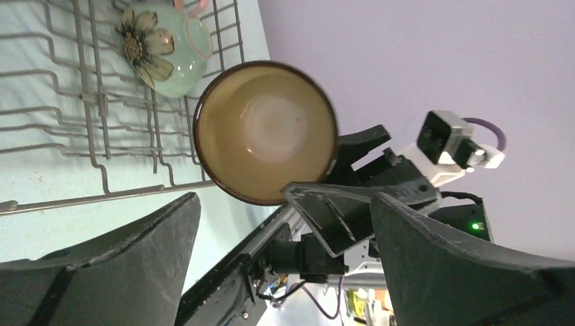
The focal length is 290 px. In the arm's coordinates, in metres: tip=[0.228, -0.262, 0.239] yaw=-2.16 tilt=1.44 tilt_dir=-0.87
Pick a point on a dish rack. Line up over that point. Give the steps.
Dish rack: at (98, 130)
Where the gripper would land: (36, 230)
Offset right in the image ≈ 0.024 m
Offset up in the image ≈ 0.105 m
Image right, in the arm's axes = (cos(yaw), sin(yaw)) = (cos(-2.16), sin(-2.16)) = (-0.556, -0.831)
Image up, in the arm's axes = (-sin(yaw), cos(yaw)) = (0.831, -0.556)
Move = offset right * image right + offset up * image up = 0.024 * (-0.556, -0.831) + 0.105 * (0.831, -0.556) = (0.074, -0.078) m
New position = tip + move = (0.228, -0.262) + (0.074, -0.078) = (0.302, -0.340) m
Distance to move = sqrt(0.074^2 + (-0.078)^2) = 0.108 m
Lined up already (within 0.02 m)? 0.108 >= 0.02, so no
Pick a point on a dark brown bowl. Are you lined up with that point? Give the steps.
Dark brown bowl: at (266, 132)
Where the gripper would land: (36, 230)
Offset right in the image ≈ 0.051 m
Offset up in the image ≈ 0.073 m
Image right, in the arm's axes = (cos(yaw), sin(yaw)) = (cos(-2.16), sin(-2.16)) = (-0.556, -0.831)
Image up, in the arm's axes = (-sin(yaw), cos(yaw)) = (0.831, -0.556)
Move = offset right * image right + offset up * image up = 0.051 * (-0.556, -0.831) + 0.073 * (0.831, -0.556) = (0.032, -0.083) m
New position = tip + move = (0.228, -0.262) + (0.032, -0.083) = (0.260, -0.345) m
Distance to move = sqrt(0.032^2 + (-0.083)^2) = 0.089 m
Lined up (within 0.02 m)? 0.089 >= 0.02, so no
